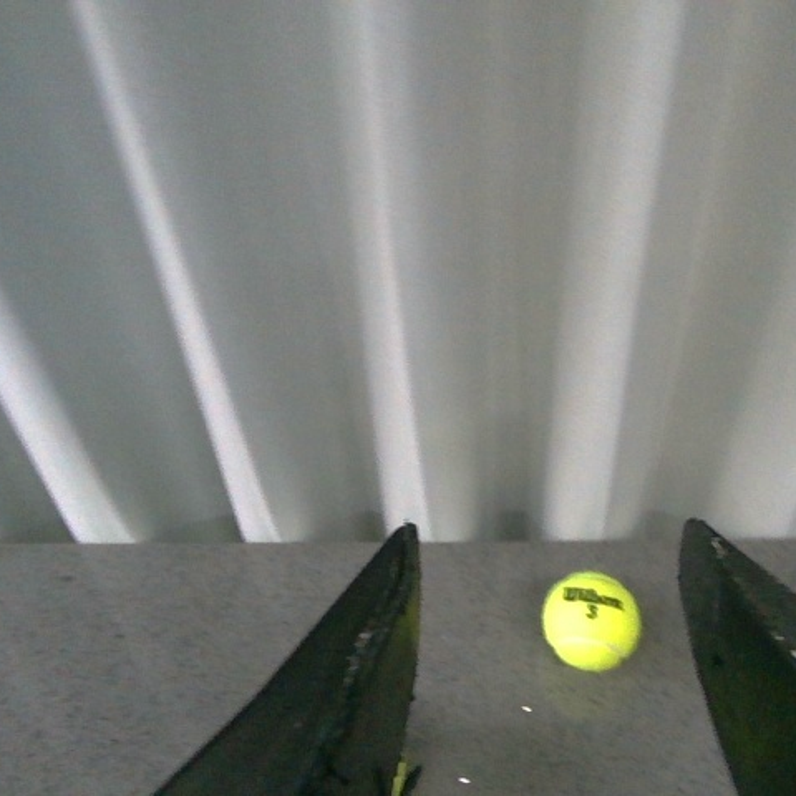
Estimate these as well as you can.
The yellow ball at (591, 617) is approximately three inches in width.
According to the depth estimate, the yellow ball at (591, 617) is nineteen inches from the camera.
